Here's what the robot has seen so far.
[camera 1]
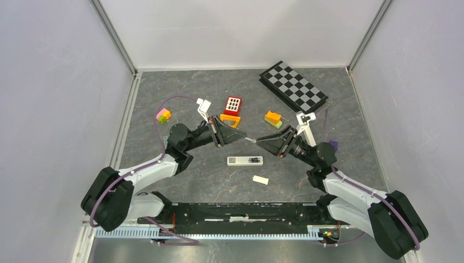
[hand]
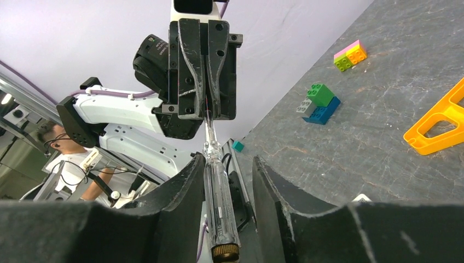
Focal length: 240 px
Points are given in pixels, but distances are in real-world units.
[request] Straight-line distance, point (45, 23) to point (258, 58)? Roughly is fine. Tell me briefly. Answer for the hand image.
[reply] Roughly 0.62m.
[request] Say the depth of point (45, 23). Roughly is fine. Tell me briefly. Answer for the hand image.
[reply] 0.65m, roughly.
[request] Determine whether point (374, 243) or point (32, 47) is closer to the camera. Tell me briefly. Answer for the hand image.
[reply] Point (374, 243), by the look of it.
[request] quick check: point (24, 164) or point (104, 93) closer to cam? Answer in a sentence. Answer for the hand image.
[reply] Pretty sure it's point (104, 93).
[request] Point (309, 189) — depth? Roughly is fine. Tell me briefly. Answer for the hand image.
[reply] About 0.42m.
